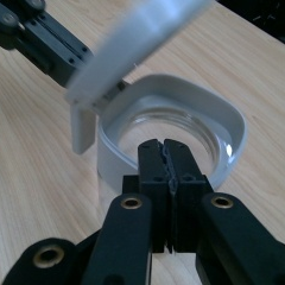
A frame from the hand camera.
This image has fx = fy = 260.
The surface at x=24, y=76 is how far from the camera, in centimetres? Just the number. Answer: 30.5
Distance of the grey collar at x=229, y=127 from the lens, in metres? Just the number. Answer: 0.168
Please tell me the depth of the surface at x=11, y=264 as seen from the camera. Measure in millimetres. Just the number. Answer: 183
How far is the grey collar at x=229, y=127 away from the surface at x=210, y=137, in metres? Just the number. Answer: 0.013
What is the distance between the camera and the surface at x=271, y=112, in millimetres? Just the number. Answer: 319
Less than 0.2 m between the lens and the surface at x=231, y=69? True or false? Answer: False
